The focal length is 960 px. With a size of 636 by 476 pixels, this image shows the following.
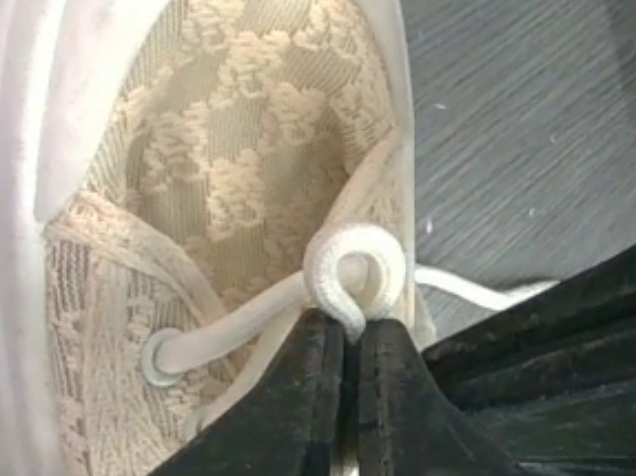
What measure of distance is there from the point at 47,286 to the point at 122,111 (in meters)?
0.03

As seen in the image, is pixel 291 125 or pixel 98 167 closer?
pixel 98 167

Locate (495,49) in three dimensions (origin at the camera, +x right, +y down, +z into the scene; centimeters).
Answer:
(5.0, -5.3, 26.8)

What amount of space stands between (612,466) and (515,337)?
25 mm

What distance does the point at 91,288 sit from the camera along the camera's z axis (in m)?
0.14

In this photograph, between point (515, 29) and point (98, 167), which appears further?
point (515, 29)

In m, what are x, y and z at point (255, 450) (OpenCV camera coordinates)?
(-0.006, 0.020, 0.090)

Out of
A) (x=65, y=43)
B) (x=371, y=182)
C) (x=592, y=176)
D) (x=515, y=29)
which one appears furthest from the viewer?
(x=592, y=176)

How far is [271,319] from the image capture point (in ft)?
0.51

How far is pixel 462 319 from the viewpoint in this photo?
0.28m

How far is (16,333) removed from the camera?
13.8cm

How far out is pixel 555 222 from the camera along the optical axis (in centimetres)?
30.8

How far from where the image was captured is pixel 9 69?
12.8 centimetres

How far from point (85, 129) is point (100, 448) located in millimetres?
47

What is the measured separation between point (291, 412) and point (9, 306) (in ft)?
0.18

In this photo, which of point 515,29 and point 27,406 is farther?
point 515,29

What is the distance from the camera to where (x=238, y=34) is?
0.498 feet

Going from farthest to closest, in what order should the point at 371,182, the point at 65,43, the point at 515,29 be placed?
the point at 515,29
the point at 371,182
the point at 65,43

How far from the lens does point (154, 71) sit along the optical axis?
13.8cm

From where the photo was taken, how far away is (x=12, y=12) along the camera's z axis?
0.416 feet

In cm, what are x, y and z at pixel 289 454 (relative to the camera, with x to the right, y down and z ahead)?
(-0.3, 2.0, 8.9)

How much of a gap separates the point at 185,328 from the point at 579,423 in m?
0.06

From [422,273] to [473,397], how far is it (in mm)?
117
